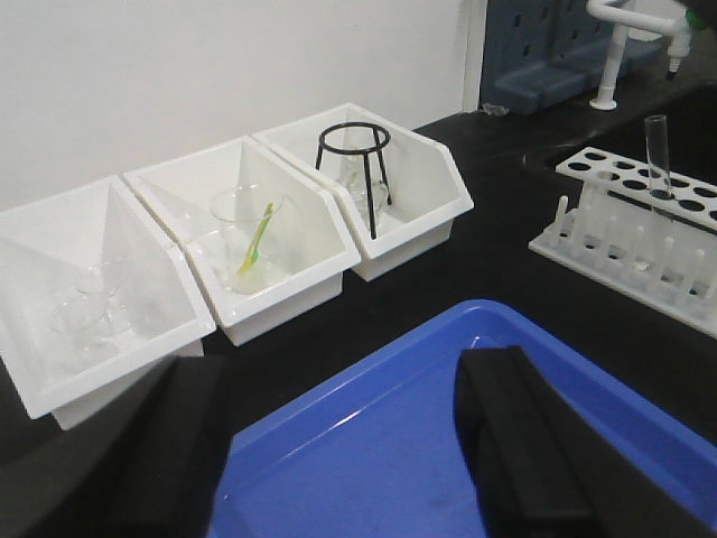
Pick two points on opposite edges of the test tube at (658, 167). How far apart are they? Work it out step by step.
True size: about 8.2 cm
Edges: (655, 116), (661, 198)
Size in pixels = sqrt((661 - 655)^2 + (198 - 116)^2) = 82 px
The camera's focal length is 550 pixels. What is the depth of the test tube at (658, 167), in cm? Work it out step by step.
Distance from the camera = focal length * true size / size in pixels = 550 * 8.2 / 82 = 55.0 cm
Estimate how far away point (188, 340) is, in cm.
48.3
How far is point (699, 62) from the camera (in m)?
1.120
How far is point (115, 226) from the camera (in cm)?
61.3
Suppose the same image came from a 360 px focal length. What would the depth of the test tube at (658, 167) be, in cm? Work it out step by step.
Distance from the camera = focal length * true size / size in pixels = 360 * 8.2 / 82 = 36.0 cm
